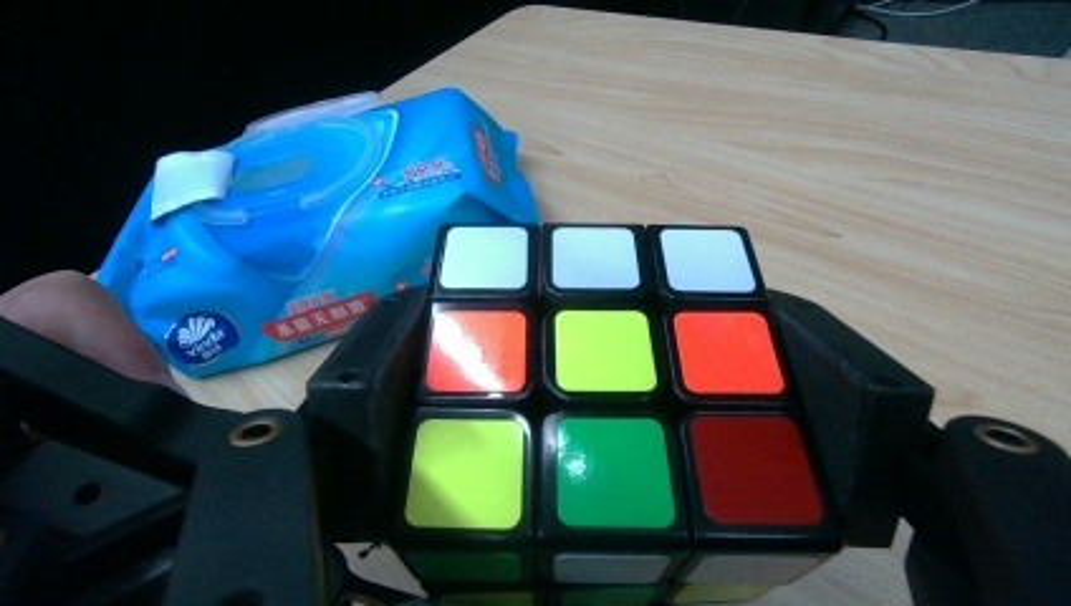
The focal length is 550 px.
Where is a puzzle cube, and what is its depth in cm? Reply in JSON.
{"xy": [604, 390], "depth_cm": 7.0}
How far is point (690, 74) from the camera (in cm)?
39.5
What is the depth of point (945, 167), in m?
0.273
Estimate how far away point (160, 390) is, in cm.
8.2
